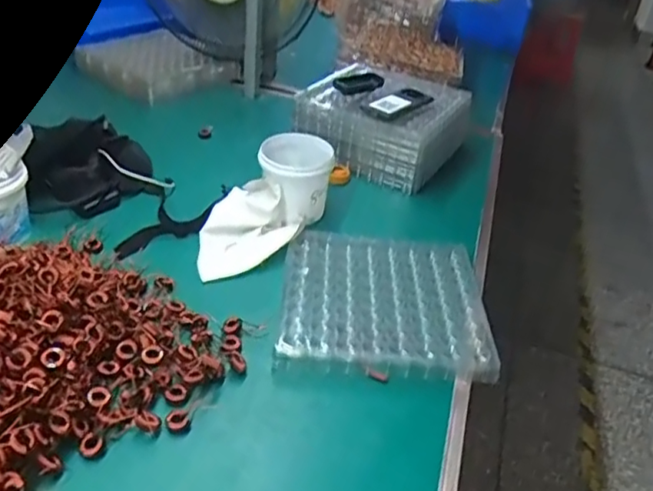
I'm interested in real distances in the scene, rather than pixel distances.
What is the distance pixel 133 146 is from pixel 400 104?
493 millimetres

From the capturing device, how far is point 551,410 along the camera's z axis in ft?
5.419

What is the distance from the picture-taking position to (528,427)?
62.52 inches

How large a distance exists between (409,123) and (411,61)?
0.353 meters

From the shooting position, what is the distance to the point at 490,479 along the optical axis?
1.455 metres

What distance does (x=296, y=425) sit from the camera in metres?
0.695

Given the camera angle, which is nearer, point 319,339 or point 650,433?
point 319,339

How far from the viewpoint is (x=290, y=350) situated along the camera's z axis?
2.490 ft

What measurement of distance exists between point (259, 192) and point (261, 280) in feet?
0.567

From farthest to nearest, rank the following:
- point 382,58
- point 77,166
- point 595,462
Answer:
1. point 595,462
2. point 382,58
3. point 77,166

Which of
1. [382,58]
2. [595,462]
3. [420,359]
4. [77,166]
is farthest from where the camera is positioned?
[595,462]

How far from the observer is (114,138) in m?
1.045

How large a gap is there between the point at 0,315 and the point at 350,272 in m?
0.467

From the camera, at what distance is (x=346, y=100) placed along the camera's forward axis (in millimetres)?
1150

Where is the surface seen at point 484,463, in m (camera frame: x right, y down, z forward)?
(0.391, 0.540, 1.490)

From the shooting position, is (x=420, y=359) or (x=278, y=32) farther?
(x=278, y=32)

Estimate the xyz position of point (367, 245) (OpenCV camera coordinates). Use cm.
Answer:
(6.5, -0.1, 95.6)

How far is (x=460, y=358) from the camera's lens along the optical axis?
762 millimetres

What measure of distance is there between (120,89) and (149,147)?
20.6 cm

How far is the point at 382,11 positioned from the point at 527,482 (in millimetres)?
1239

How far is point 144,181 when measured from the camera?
104.0cm

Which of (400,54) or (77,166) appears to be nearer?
(77,166)

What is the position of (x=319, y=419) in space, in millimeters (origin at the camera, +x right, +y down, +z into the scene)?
(-8, 204, 703)
